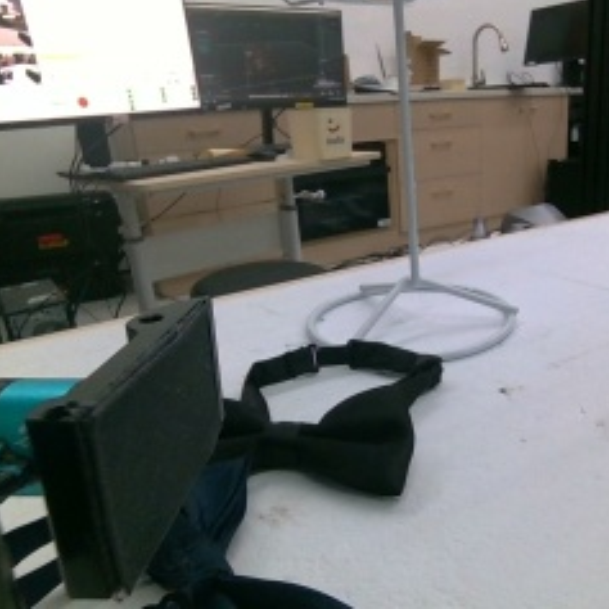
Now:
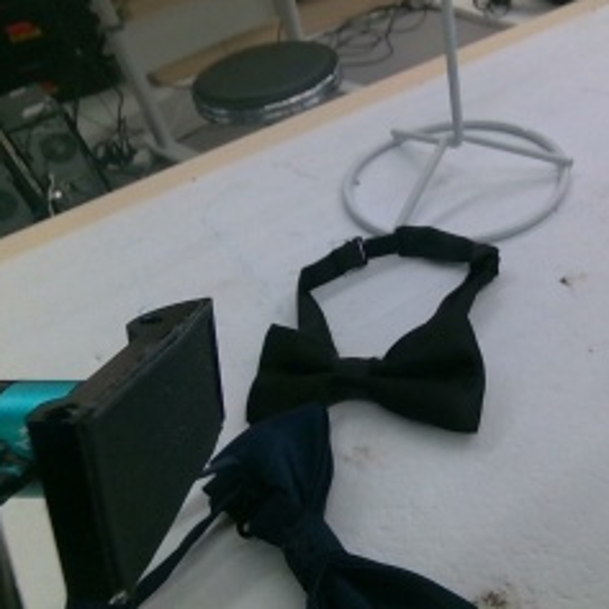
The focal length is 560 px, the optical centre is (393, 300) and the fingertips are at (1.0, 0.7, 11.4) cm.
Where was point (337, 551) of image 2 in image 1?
[226, 571]
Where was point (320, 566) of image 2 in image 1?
[204, 580]
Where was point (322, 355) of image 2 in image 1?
[256, 419]
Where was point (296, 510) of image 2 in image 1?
[193, 531]
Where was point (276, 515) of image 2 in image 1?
[170, 541]
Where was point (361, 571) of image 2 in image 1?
[244, 588]
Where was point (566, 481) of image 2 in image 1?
[489, 543]
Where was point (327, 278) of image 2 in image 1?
[277, 378]
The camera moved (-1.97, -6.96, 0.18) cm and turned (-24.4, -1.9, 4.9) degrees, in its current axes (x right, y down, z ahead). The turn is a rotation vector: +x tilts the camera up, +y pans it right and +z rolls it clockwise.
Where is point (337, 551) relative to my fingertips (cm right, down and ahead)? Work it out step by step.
In image 1: (226, 571)
Lens distortion: small
With the camera's turn undone = (226, 571) rotated by (24.4, 1.9, -4.9) degrees = (274, 324)
Parallax in y = 324 − 551 = -227 px
Pixels from centre = 324 − 300 = 24 px
Depth = (focal length × move down − pixels from centre × move ahead) / parallax = (560 × (-6.96) − 24 × 0.18) / (-227) = (-3897.6 − 4.32) / (-227) = -3901.92 / (-227) = 17.2 cm
Right of the camera = (x − centre x) × depth / focal length = (337 − 393) × 17.2 / 560 = -1.7 cm
Down from the camera = (y − centre y) × depth / focal length = (551 − 300) × 17.2 / 560 = 7.7 cm
From the fingertips = (right, down, depth) − fingertips = (-1.7, 7.7, 17.2) − (1.0, 0.7, 11.4) = (-2.7, 7.0, 5.8) cm
Would the fingertips close on that exact spot? no
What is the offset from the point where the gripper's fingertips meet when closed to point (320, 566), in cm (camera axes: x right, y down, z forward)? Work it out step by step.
In image 1: (204, 580)
Lens distortion: small
With the camera's turn undone = (204, 580) rotated by (24.4, 1.9, -4.9) degrees = (256, 332)
Parallax in y = 332 − 566 = -234 px
Pixels from centre = 332 − 300 = 32 px
Depth = (focal length × move down − pixels from centre × move ahead) / parallax = (560 × (-6.96) − 32 × 0.18) / (-234) = (-3897.6 − 5.76) / (-234) = -3903.36 / (-234) = 16.7 cm
Right of the camera = (x − centre x) × depth / focal length = (320 − 393) × 16.7 / 560 = -2.2 cm
Down from the camera = (y − centre y) × depth / focal length = (566 − 300) × 16.7 / 560 = 7.9 cm
From the fingertips = (right, down, depth) − fingertips = (-2.2, 7.9, 16.7) − (1.0, 0.7, 11.4) = (-3.2, 7.2, 5.3) cm
Would the fingertips close on that exact spot? no
